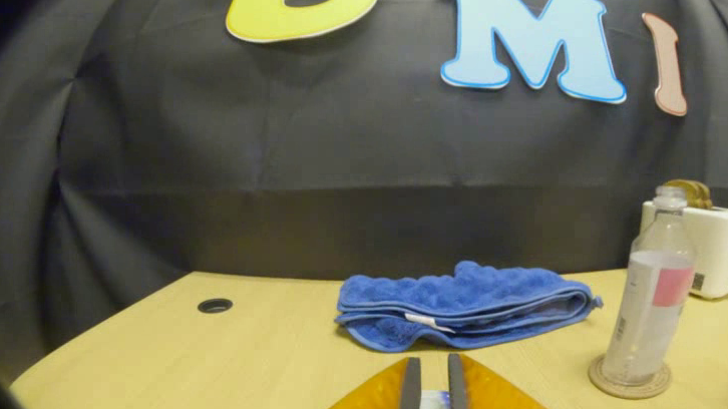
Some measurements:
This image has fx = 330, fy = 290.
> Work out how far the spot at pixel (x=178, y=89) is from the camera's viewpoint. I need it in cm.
53.5 centimeters
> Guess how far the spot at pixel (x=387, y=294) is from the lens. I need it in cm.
38.7 centimeters
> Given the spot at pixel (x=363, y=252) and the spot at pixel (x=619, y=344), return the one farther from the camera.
the spot at pixel (x=363, y=252)
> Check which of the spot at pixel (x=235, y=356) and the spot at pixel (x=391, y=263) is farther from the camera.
the spot at pixel (x=391, y=263)
